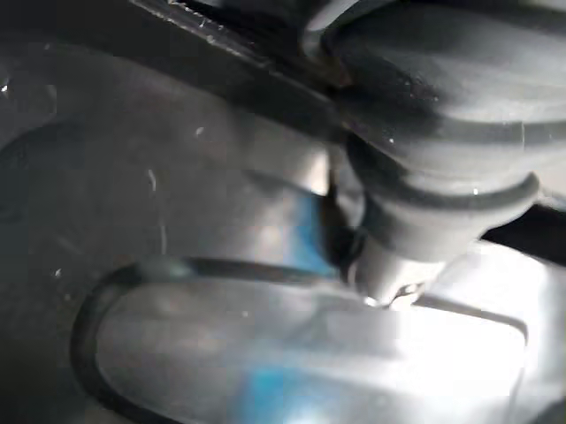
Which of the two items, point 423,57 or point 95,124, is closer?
point 423,57

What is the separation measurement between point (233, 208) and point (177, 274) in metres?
0.041

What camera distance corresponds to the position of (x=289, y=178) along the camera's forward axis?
113 mm

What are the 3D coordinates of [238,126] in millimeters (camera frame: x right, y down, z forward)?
(-20, -37, 105)

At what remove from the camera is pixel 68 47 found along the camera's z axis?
0.093 meters

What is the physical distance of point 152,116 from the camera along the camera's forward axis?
0.102m

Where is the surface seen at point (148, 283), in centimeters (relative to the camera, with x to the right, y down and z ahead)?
(-6.5, 2.8, 12.3)

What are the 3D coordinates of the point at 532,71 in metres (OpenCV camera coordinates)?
(0.057, -0.035, 0.063)

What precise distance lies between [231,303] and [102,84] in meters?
0.102

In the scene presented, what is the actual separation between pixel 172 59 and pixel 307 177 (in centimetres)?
6.6

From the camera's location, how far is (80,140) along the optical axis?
103 millimetres

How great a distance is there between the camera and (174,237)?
118 mm

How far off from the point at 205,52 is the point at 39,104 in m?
0.063

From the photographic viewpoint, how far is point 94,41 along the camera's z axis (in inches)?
3.66

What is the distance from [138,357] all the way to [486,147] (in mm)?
177

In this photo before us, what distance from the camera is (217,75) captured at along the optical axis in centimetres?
9.9

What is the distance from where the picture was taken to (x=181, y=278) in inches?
4.87

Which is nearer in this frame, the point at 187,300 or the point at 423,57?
the point at 423,57

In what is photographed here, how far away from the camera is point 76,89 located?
0.096m

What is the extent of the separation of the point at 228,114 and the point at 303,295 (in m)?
0.093

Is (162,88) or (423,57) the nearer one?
(423,57)
